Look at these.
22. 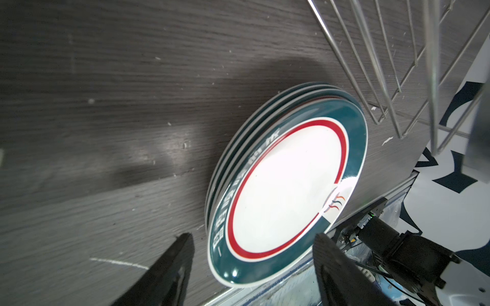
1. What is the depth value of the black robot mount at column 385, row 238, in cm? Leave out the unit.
35.4
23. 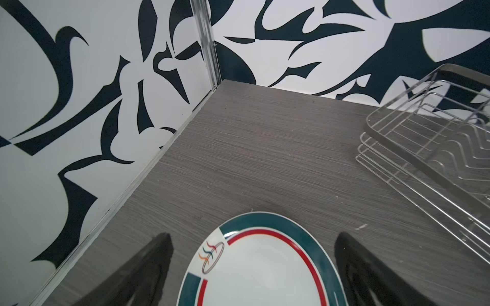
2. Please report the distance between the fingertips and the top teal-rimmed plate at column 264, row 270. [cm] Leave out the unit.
18.0
